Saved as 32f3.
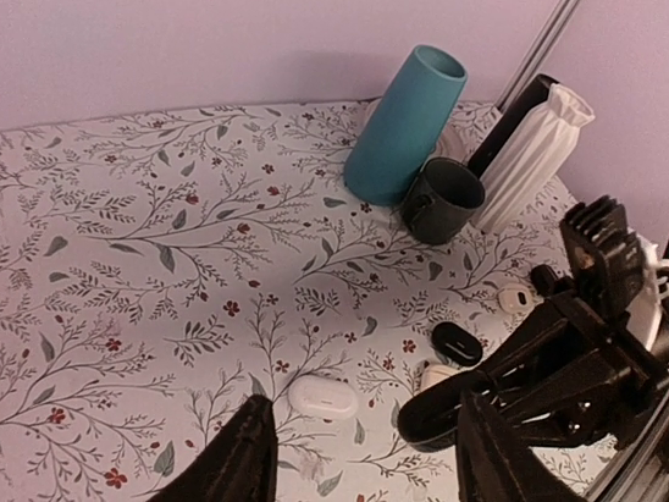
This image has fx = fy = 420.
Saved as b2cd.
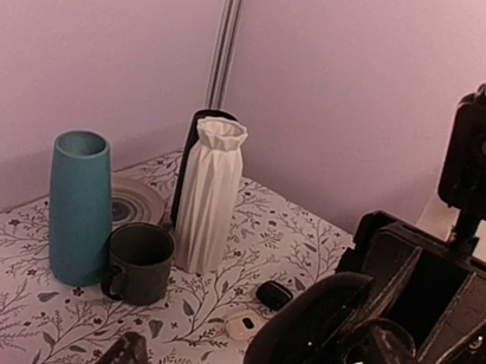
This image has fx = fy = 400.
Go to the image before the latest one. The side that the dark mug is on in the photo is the right.
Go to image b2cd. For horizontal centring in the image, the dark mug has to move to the right.
